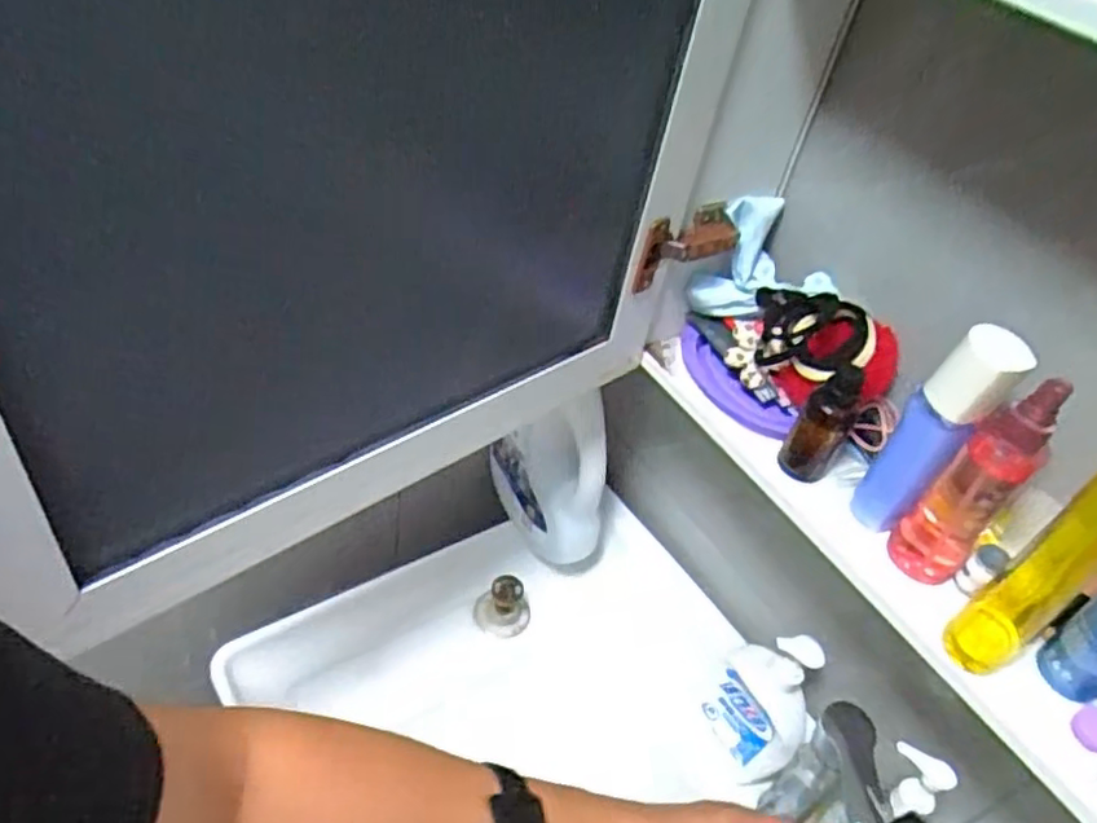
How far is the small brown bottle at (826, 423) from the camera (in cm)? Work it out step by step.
Endpoints: (852, 365), (795, 479)
Physical size ~ 9.2 cm
Size in the image = sqrt((852 - 795)**2 + (479 - 365)**2) = 127 px
Focal length ~ 800 px
Distance = focal length * physical size / size in the image = 800 * 9.2 / 127 = 58.0 cm
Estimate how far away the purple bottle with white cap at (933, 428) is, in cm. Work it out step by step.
Endpoints: (1015, 333), (853, 516)
Physical size ~ 15.7 cm
Size in the image = sqrt((1015 - 853)**2 + (516 - 333)**2) = 244 px
Distance = focal length * physical size / size in the image = 800 * 15.7 / 244 = 51.5 cm
